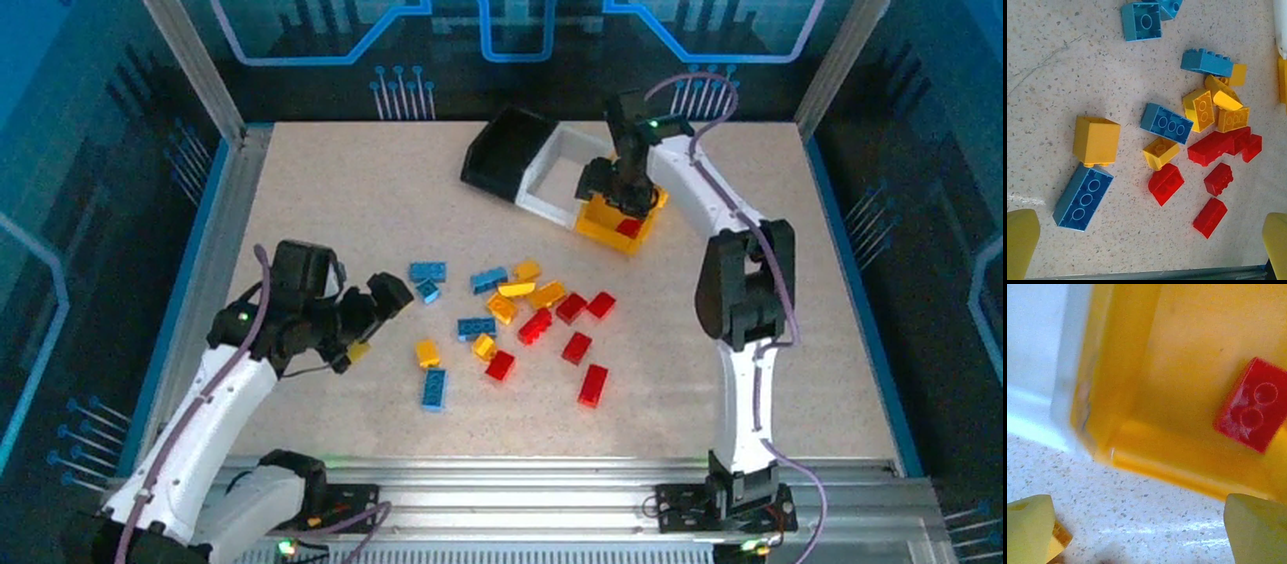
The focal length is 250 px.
(1) The white bin at 1007,330 closer than 20 in to the fingertips?
Solution: yes
(2) Is the yellow-orange bin at 1184,355 or the red brick at 1260,412 nearer my end effector?
Solution: the red brick
